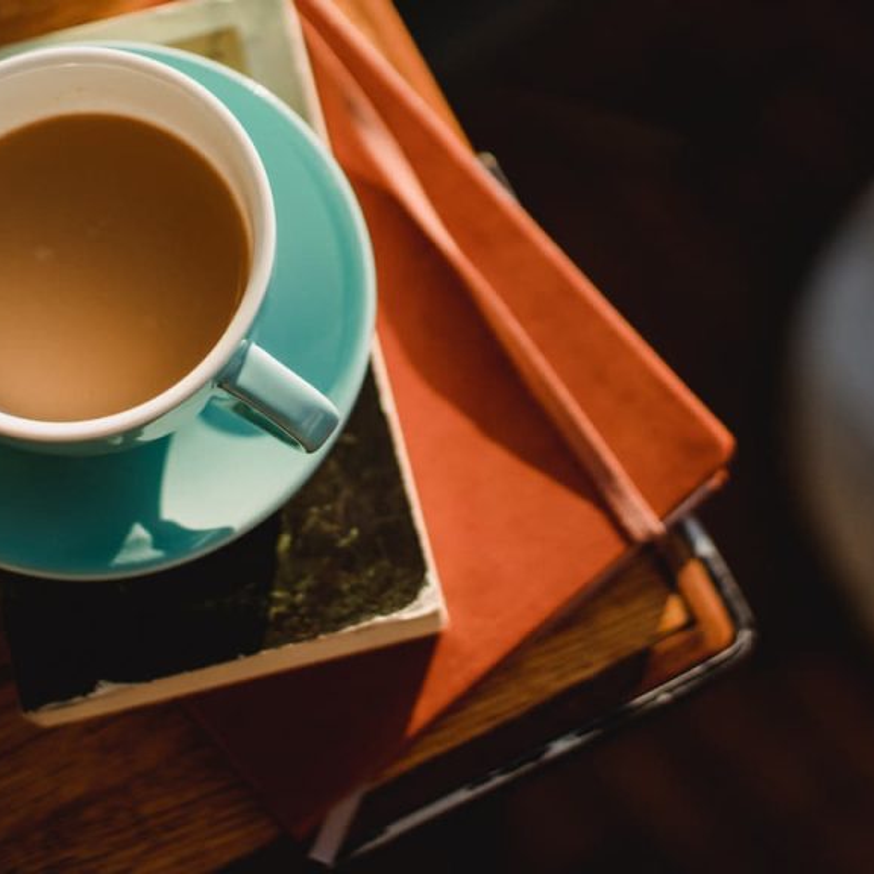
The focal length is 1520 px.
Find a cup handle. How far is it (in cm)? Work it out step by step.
Pixel: (278, 398)
Edge pixels: (229, 363), (328, 436)
Span in pixels = √((328 - 229)² + (436 - 363)²) = 123 px
Physical span ≈ 2.8 cm
Distance from the camera = focal length · physical span / span in pixels = 1520 · 2.8 / 123 = 34.6 cm
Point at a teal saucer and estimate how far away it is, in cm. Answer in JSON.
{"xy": [149, 477], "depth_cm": 37.8}
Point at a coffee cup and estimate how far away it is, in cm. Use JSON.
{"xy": [32, 108], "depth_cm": 37.3}
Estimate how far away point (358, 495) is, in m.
0.410
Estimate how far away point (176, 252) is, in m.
0.392
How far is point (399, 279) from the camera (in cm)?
43.3
